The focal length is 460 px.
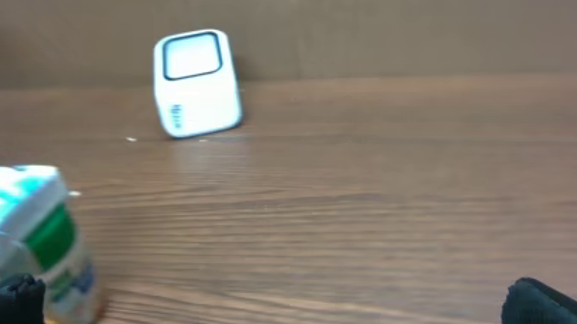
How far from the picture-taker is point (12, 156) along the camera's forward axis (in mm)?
553

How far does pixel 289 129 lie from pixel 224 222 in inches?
6.24

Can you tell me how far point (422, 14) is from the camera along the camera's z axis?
0.547 metres

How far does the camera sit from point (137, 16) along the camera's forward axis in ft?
2.132

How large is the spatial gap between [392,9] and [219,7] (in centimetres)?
22.9

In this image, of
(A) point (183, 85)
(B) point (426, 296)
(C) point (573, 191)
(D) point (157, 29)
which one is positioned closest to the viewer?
(B) point (426, 296)

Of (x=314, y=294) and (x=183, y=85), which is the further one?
(x=183, y=85)

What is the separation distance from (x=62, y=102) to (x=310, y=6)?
15.77 inches

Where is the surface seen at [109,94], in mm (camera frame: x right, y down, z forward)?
(-271, -103, 687)

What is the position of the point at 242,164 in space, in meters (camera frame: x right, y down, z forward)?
(-0.047, 0.002, 0.466)

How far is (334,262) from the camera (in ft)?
1.107

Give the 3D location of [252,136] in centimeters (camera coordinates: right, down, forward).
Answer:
(-4.0, -2.9, 51.2)

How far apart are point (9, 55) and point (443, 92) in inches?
27.33

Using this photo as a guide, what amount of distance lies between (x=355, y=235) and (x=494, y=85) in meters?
0.298

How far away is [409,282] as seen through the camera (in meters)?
0.313

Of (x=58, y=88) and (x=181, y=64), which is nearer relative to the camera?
(x=181, y=64)

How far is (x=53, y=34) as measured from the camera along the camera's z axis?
2.322ft

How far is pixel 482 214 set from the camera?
0.359 metres

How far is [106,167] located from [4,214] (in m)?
0.247

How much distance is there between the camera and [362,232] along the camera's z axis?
1.182ft

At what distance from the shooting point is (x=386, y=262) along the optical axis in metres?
0.330

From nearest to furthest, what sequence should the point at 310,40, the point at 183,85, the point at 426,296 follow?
the point at 426,296, the point at 183,85, the point at 310,40

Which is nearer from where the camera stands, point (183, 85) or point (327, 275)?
point (327, 275)
